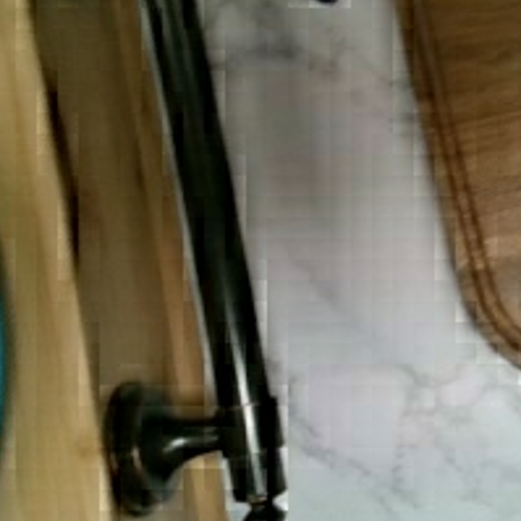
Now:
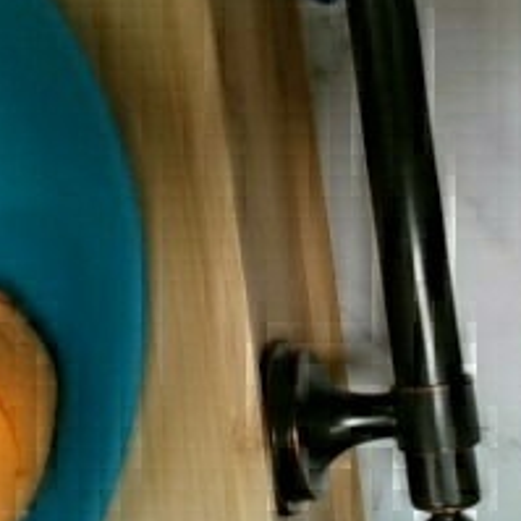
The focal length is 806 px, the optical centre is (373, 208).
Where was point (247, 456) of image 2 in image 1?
[88, 459]
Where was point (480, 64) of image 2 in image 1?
[304, 161]
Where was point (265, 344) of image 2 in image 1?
[116, 384]
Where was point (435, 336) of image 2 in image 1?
[247, 367]
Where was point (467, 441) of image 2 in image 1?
[274, 445]
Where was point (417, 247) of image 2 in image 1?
[226, 301]
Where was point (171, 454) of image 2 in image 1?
[31, 463]
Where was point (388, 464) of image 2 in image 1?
hidden
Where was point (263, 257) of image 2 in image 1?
[115, 319]
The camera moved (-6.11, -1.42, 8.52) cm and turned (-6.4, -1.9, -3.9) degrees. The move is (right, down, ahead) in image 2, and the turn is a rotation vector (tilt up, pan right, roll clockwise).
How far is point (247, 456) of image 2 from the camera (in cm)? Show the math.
Match in image 1: (88, 459)
Lens distortion: small
With the camera's turn undone = (88, 459) rotated by (6.4, 1.9, 3.9) degrees = (112, 343)
Parallax in x = 112 − 247 = -135 px
Pixels from centre = 112 − 373 = -261 px
Depth = (focal length × move right − pixels from centre × move ahead) / parallax = (806 × (-6.11) − (-261) × 8.52) / (-135) = (-4924.66 − (-2223.72)) / (-135) = -2700.94 / (-135) = 20.0 cm
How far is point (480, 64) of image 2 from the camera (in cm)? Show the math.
Match in image 1: (304, 161)
Lens distortion: small
With the camera's turn undone = (304, 161) rotated by (6.4, 1.9, 3.9) degrees = (337, 66)
Parallax in x = 337 − 480 = -143 px
Pixels from centre = 337 − 373 = -36 px
Depth = (focal length × move right − pixels from centre × move ahead) / parallax = (806 × (-6.11) − (-36) × 8.52) / (-143) = (-4924.66 − (-306.72)) / (-143) = -4617.94 / (-143) = 32.3 cm
